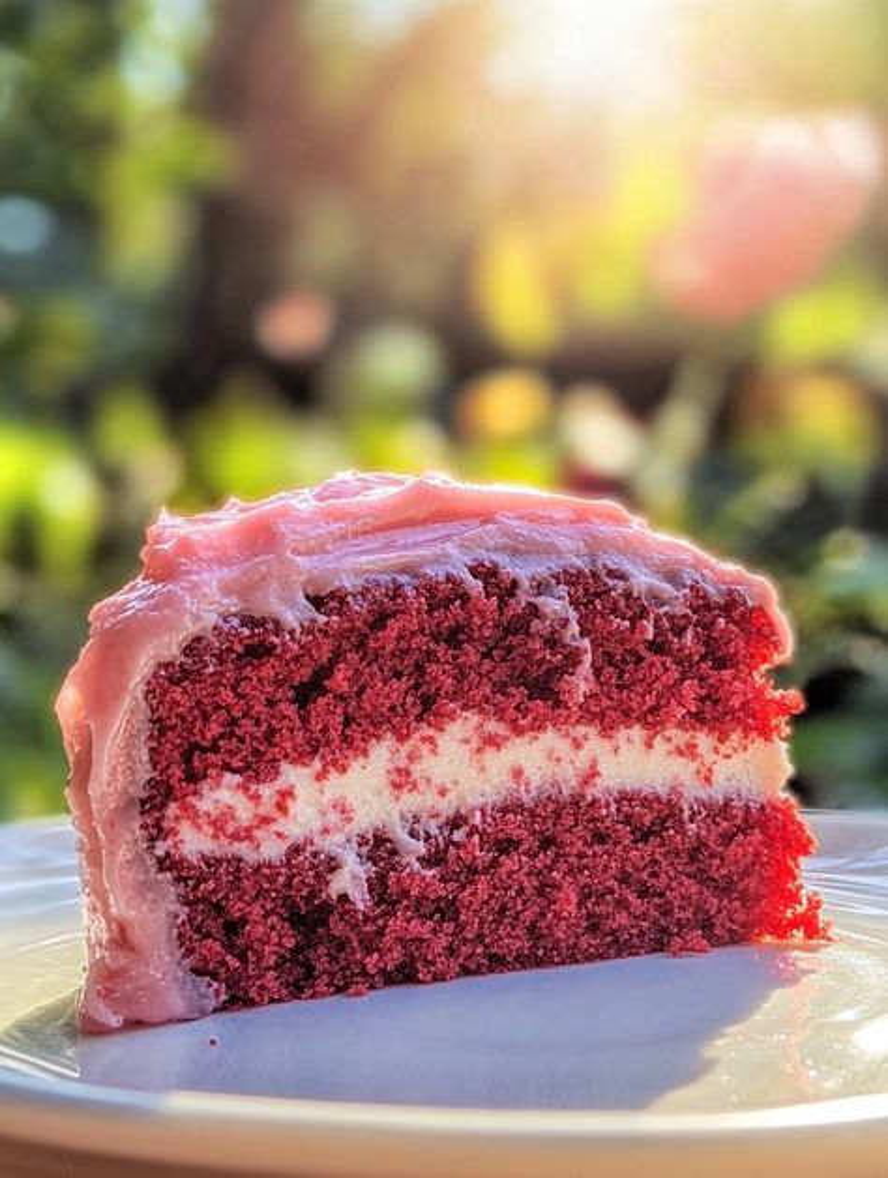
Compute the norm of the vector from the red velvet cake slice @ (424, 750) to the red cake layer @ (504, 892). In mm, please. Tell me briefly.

Just about 26 millimeters.

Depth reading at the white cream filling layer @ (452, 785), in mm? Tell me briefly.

Maybe 388 millimeters.

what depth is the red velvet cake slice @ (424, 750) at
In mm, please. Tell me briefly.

Close to 384 millimeters.

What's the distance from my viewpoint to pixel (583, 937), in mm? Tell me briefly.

Maybe 393 millimeters.

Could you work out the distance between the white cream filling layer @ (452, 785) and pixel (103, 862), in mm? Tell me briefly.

~57 millimeters

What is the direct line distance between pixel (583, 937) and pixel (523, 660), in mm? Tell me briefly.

44 millimeters or so.

